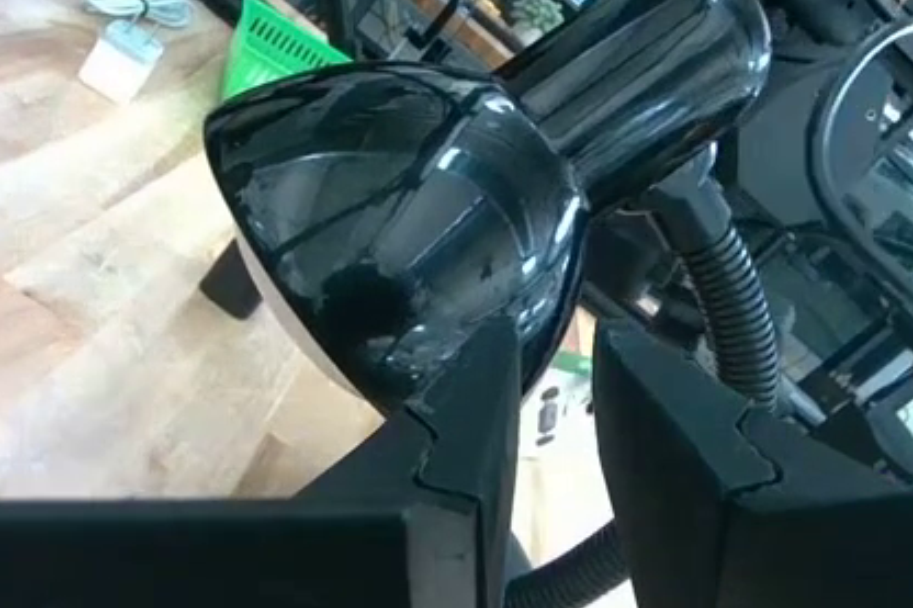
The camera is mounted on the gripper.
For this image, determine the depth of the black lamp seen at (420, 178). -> Close to 7.5in.
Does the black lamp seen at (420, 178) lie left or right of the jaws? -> Left!
